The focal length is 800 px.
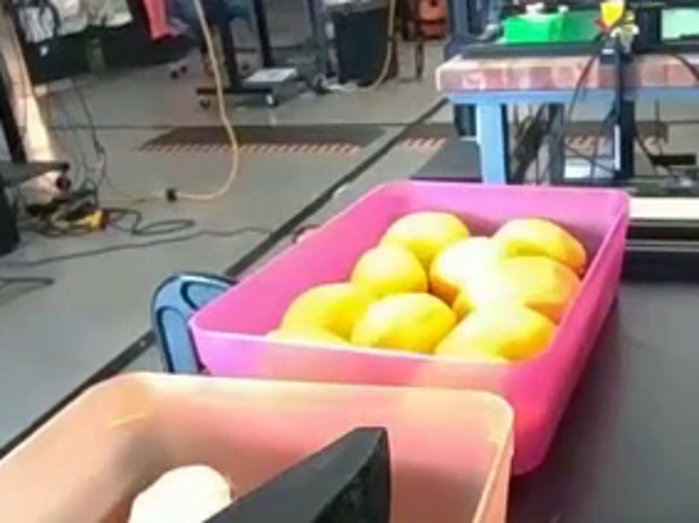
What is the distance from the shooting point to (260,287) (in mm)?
483

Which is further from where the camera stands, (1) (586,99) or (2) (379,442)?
(1) (586,99)

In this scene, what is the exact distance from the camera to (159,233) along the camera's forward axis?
11.706 ft

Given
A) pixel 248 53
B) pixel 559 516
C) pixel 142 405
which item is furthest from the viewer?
pixel 248 53

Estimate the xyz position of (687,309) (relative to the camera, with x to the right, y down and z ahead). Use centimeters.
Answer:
(22.0, 3.0, 49.2)

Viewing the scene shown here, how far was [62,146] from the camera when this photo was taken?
488.6 centimetres

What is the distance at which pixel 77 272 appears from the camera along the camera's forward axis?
10.656 feet

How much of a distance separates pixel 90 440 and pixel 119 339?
7.759 feet

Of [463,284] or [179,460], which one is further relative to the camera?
[463,284]

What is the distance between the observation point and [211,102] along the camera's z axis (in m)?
5.713

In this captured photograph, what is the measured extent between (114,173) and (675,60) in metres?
3.485

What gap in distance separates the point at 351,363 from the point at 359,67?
5546mm

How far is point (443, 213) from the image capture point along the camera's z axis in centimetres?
60.0

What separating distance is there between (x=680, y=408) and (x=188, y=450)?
0.798 feet

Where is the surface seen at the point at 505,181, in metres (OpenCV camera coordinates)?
(0.331, -0.169, 1.678)

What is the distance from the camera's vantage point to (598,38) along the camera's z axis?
5.316 feet

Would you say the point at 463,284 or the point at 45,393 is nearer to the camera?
the point at 463,284

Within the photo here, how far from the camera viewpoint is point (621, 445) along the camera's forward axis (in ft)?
1.221

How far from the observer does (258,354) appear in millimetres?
390

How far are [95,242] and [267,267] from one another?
126.70 inches

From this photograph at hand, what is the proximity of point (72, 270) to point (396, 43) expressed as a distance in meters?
3.064

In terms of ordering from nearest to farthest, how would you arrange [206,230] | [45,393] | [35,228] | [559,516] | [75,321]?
[559,516] → [45,393] → [75,321] → [206,230] → [35,228]

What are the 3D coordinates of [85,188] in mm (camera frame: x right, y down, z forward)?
(-1185, -324, 4056)
